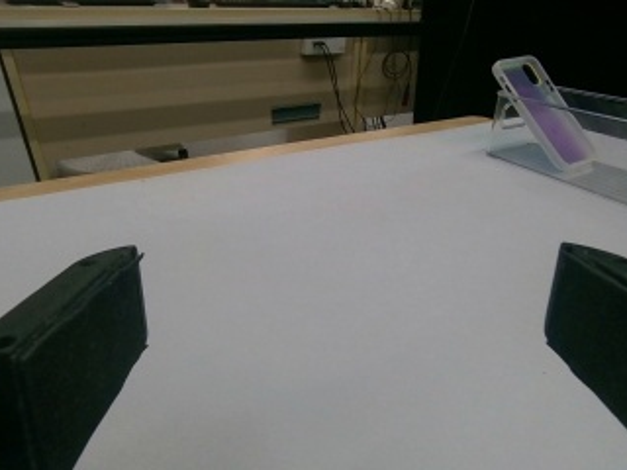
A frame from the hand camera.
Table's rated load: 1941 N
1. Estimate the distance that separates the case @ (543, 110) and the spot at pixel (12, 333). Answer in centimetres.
50.2 cm.
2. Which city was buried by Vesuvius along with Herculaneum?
Pompeii
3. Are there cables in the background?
Yes, dark hanging ones
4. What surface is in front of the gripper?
A white tabletop
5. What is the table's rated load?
1941 N
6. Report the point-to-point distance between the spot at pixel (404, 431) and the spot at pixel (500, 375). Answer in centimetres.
6.4 cm.
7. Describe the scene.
Two dark gripper fingers reach in from the left and right over a mostly bare white tabletop with a light wood edge. At the far right, a phone case with a purple back and pale rim leans on a clear stand. Behind the table are a beige panel, some hanging cables and a dark area.
